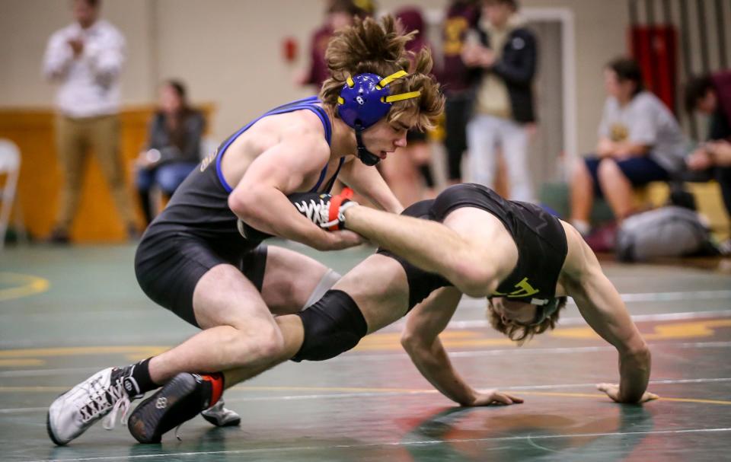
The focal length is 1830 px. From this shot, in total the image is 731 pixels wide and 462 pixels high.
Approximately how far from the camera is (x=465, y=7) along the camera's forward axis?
47.5ft

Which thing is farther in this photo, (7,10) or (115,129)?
(7,10)

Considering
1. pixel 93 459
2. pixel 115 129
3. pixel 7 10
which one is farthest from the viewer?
pixel 7 10

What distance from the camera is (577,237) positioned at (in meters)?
5.27

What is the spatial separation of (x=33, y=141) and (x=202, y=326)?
15369 millimetres

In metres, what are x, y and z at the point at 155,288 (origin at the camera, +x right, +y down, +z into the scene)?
(-0.61, 0.17, 5.33)

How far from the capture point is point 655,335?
304 inches

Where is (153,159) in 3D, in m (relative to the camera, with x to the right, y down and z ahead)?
(-2.01, -0.68, 17.34)

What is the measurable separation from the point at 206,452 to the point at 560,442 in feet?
2.95

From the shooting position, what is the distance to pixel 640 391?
17.8 feet

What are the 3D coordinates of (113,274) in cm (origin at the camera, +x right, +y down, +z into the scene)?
(-179, 31, 1299)

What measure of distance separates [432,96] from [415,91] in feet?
0.29

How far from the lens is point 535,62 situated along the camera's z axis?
14.1 m

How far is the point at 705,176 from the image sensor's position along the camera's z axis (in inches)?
532

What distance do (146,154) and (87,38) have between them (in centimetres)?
126

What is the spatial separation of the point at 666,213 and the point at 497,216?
8.19 m

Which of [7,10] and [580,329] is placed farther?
[7,10]

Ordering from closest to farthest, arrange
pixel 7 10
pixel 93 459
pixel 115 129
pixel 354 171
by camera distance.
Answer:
pixel 93 459 → pixel 354 171 → pixel 115 129 → pixel 7 10

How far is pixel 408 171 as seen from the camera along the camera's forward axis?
1476cm

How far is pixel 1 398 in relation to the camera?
602 cm

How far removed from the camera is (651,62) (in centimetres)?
2207

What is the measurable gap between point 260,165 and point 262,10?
57.9 ft

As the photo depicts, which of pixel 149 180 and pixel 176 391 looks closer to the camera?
pixel 176 391
